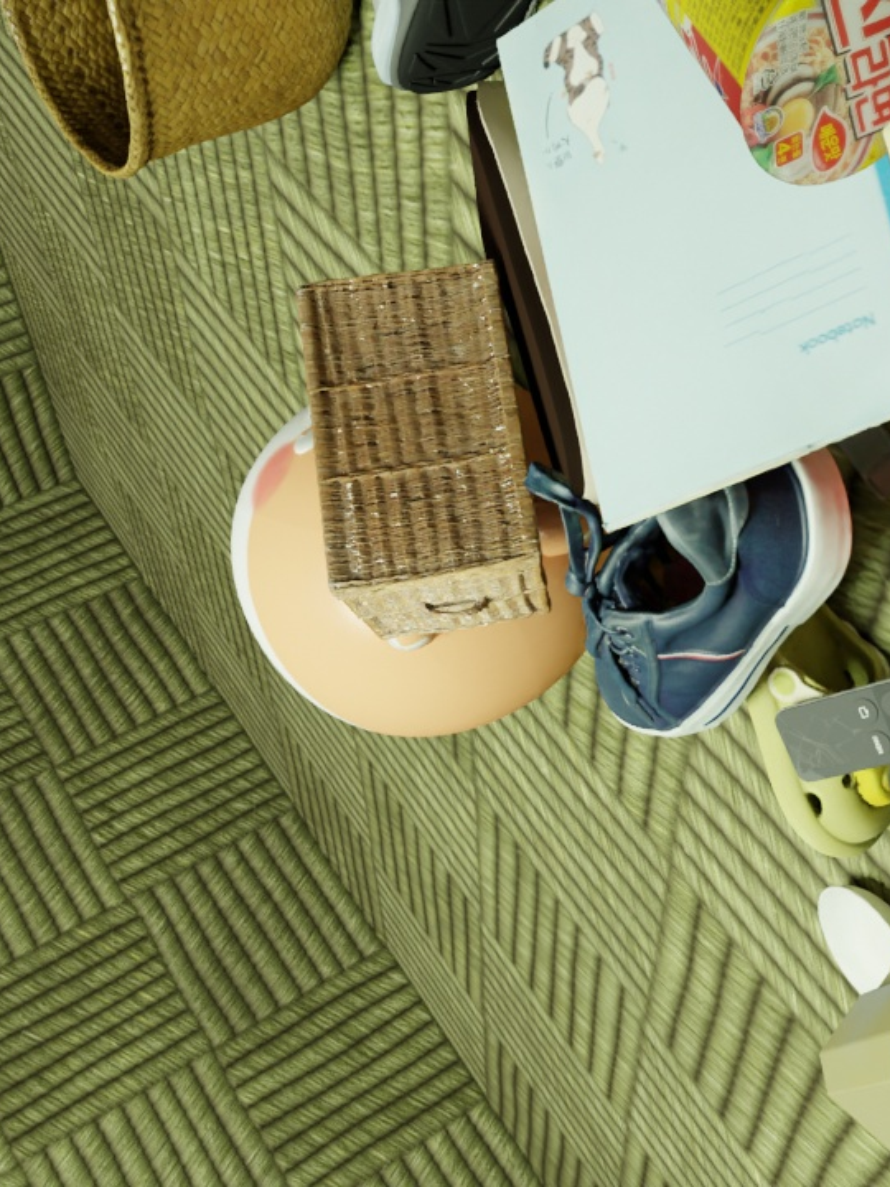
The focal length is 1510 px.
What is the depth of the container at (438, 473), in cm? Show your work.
Endpoints: (383, 274), (441, 634)
Physical size ≈ 20.9 cm
Size in pixels = √((441 - 383)² + (634 - 274)²) = 365 px
Distance from the camera = focal length × physical size / size in pixels = 1510 × 20.9 / 365 = 86.5 cm
